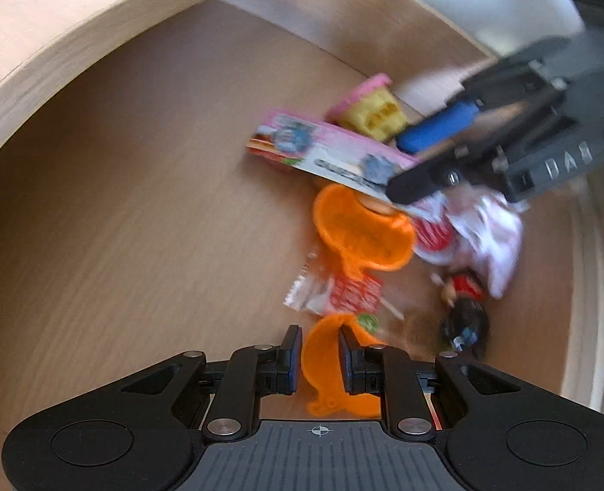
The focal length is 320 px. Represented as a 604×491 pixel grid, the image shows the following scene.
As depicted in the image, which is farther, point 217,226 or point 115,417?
point 217,226

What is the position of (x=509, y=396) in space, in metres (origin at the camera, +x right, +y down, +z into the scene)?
(0.050, 0.037, 0.060)

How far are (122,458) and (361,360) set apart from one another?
0.081 meters

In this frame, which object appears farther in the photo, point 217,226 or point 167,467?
point 217,226

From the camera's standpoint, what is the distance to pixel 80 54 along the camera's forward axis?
0.262ft

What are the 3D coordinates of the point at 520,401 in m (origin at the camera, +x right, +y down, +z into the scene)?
(0.052, 0.037, 0.057)

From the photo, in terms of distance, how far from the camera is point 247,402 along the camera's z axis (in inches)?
2.70

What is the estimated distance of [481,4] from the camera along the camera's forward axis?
202mm

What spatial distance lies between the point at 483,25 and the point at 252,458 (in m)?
0.355

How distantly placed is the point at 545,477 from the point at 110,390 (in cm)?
9.8

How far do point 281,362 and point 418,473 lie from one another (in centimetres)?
6.3

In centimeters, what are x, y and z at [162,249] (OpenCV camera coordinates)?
(-8.5, 0.2, 18.5)

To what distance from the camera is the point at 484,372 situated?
0.248 ft

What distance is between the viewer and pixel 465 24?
229mm

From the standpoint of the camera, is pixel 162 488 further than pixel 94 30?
No

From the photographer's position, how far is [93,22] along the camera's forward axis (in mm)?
86

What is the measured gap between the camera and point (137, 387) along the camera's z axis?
0.240ft

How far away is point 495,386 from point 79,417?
0.106m

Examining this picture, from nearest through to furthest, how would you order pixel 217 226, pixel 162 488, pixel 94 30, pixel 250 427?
pixel 162 488, pixel 250 427, pixel 94 30, pixel 217 226

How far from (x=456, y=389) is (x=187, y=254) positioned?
163 mm

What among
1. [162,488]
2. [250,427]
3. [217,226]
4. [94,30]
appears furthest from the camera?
[217,226]

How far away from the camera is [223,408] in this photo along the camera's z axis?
0.066 m

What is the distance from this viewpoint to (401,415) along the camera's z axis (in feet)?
0.202
